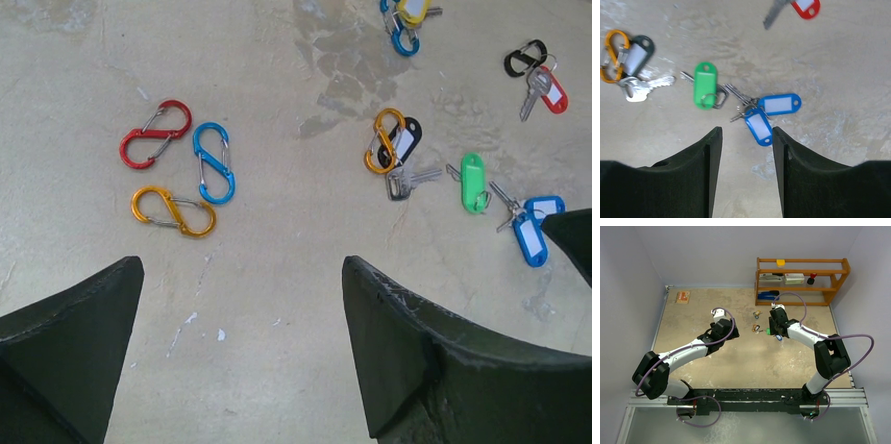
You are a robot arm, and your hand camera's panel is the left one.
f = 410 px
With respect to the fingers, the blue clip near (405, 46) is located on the right.
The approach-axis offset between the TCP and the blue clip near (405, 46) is 21.8 cm.
